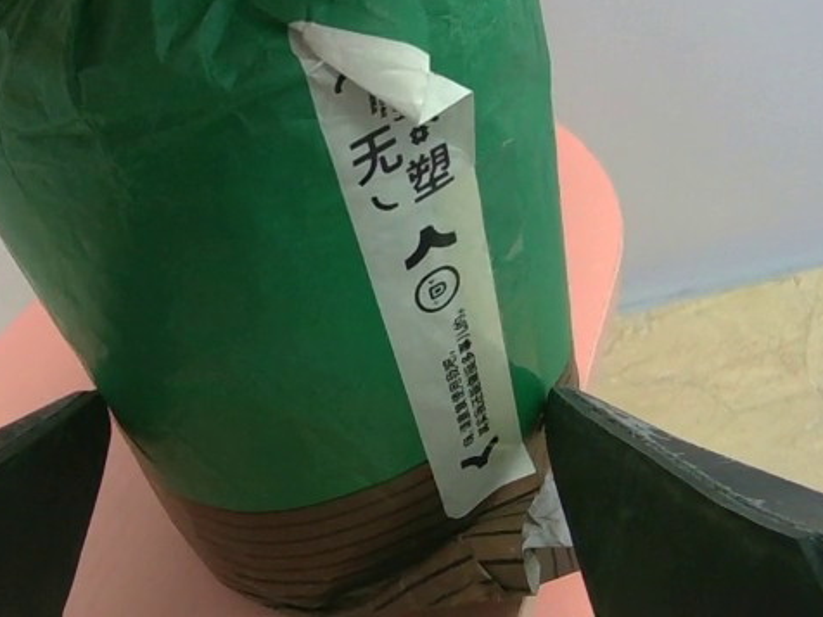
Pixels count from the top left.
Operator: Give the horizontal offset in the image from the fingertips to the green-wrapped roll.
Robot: 1.0 cm to the left
